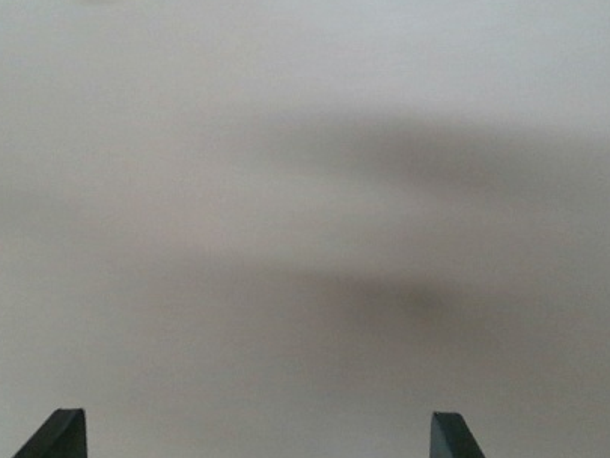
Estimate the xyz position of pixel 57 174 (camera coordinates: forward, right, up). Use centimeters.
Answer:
(38.3, -16.4, 3.7)

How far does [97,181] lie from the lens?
379mm

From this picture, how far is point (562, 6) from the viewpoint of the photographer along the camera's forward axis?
0.949ft

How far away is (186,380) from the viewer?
0.41 metres

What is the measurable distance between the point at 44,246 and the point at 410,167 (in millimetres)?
256

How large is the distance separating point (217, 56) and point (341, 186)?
0.10m

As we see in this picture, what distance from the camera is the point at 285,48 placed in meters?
0.33

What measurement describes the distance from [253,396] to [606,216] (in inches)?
9.75

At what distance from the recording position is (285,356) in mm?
387

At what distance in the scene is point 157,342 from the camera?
407mm

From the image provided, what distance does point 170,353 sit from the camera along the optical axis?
16.03 inches

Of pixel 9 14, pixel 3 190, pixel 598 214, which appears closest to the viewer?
pixel 598 214

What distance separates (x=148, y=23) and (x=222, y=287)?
170 mm

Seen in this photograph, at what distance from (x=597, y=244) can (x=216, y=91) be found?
0.762 ft

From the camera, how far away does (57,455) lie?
13.4cm

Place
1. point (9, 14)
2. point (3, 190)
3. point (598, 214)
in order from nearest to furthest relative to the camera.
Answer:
point (598, 214) < point (9, 14) < point (3, 190)

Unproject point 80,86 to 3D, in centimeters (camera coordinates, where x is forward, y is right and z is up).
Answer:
(36.0, -14.1, 8.9)

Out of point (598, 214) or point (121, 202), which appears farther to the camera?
point (121, 202)

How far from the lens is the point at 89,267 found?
1.314ft

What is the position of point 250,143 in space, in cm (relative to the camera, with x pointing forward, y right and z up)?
(34.8, -3.2, 5.1)

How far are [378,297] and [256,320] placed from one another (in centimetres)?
8.2

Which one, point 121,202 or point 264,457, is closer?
point 121,202

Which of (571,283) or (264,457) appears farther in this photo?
(264,457)
